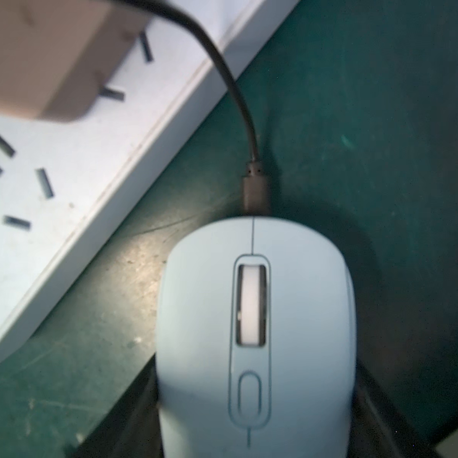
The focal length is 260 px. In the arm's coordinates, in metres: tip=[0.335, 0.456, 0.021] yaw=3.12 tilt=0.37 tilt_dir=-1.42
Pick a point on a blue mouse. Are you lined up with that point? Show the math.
Blue mouse: pixel (254, 337)
Going straight down, the gripper lands at: (248, 364)
Error right in the image ≈ 0.003 m
Error up in the image ≈ 0.022 m
Image right, in the arm's axes = (cos(yaw), sin(yaw)) = (cos(3.12), sin(3.12)) = (-1.000, 0.022)
Image up, in the arm's axes = (-sin(yaw), cos(yaw)) = (-0.022, -1.000)
Move = error right × image right + error up × image up = 0.003 × (-1.000, 0.022) + 0.022 × (-0.022, -1.000) = (-0.003, -0.022) m
Goal = tip + move = (0.335, 0.456) + (-0.003, -0.022) = (0.332, 0.434) m
Distance to move = √((-0.003)² + (-0.022)²) = 0.022 m
Lined up (within 0.02 m)? 0.022 ≥ 0.02, so no
